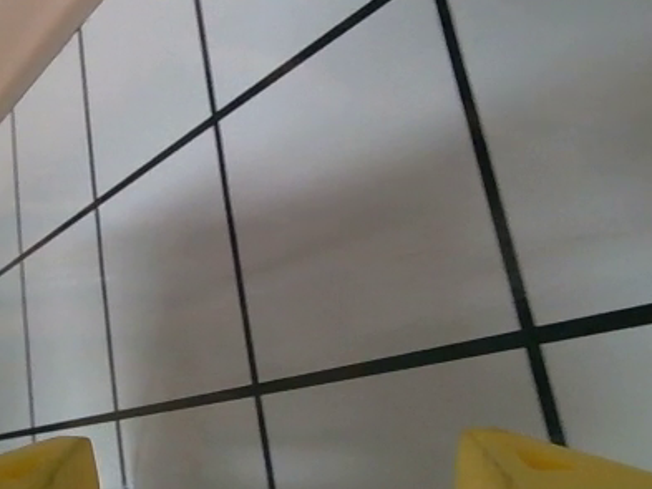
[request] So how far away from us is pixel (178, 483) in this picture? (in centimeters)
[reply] Roughly 25.1 centimeters from the viewpoint.
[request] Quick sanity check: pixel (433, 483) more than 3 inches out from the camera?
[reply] Yes
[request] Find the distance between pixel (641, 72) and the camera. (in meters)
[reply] About 0.140 meters from the camera.
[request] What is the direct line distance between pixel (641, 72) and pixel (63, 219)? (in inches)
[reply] Around 11.0 inches.
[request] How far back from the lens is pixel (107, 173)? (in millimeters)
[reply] Close to 300 millimeters.
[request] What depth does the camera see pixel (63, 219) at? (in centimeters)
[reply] Roughly 33.3 centimeters.
